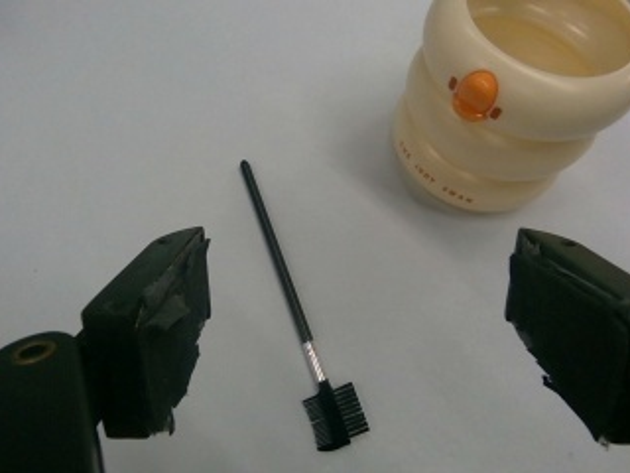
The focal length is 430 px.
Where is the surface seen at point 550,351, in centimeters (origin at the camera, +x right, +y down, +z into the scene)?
(4.5, 2.2, 8.2)

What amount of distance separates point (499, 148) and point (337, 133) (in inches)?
4.21

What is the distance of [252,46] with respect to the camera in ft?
1.006

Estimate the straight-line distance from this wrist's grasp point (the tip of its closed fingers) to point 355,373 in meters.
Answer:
0.118

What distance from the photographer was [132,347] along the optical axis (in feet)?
0.220

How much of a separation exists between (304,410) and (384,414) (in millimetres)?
39

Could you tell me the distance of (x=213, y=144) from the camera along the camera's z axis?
0.876 feet

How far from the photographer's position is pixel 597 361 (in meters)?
0.070

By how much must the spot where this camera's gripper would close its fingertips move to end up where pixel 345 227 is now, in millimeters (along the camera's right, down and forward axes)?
(8, -12, 135)

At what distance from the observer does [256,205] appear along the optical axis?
24.8 centimetres

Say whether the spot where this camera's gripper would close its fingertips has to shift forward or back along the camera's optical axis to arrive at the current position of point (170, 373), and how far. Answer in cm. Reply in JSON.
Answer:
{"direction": "back", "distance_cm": 3.6}

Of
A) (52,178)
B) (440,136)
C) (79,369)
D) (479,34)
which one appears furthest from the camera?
(52,178)

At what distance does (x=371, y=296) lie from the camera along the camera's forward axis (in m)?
0.230

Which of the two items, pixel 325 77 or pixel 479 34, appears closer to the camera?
pixel 479 34

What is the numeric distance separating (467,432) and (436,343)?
0.043 metres

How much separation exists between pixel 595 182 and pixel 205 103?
0.257 metres

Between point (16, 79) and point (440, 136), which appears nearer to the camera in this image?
point (440, 136)

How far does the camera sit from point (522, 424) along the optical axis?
8.11 inches

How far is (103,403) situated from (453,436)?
0.180 meters

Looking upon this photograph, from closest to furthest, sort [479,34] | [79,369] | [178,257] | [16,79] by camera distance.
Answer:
[79,369]
[178,257]
[479,34]
[16,79]

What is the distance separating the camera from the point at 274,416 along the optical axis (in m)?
0.202

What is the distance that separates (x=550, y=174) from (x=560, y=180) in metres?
0.065

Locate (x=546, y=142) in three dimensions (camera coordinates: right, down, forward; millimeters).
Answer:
(107, -43, 195)

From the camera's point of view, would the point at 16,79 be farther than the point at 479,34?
Yes

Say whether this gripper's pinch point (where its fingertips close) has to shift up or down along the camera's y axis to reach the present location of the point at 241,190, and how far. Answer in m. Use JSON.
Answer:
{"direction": "up", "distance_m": 0.034}

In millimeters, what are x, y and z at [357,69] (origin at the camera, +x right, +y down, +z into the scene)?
(30, -118, 303)

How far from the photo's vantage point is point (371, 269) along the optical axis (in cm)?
23.7
